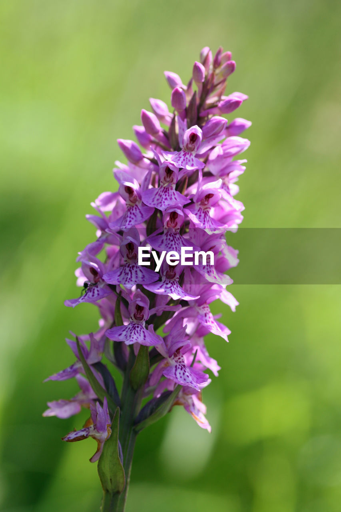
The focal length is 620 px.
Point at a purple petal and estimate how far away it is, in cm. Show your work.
Pixel: (133, 335)
Edge pixels: (106, 331), (161, 338)
Apparent span = √((161 - 106)² + (338 - 331)²) = 55 px
True span ≈ 1.2 cm
Distance from the camera = focal length · true span / apparent span = 620 · 1.2 / 55 = 13.5 cm
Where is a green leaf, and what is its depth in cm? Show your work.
Pixel: (111, 461)
Edge pixels: (110, 493), (118, 407)
Apparent span = √((118 - 110)² + (493 - 407)²) = 86 px
True span ≈ 1.9 cm
Distance from the camera = focal length · true span / apparent span = 620 · 1.9 / 86 = 13.7 cm
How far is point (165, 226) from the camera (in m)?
0.138
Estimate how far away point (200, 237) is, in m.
0.143
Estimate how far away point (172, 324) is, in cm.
14.4
